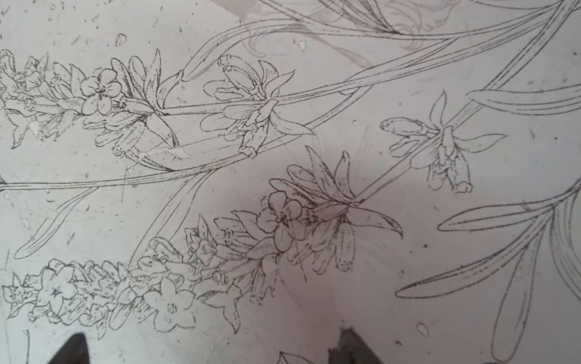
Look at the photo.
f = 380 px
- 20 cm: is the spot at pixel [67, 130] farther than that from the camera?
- Nope
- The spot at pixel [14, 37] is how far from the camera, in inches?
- Roughly 6.6 in
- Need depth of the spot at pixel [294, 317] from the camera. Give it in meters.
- Roughly 0.161 m
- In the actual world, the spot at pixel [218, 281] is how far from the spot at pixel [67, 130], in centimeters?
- Roughly 9.6 cm
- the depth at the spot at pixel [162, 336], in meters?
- Roughly 0.156 m
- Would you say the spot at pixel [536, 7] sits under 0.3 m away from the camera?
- Yep
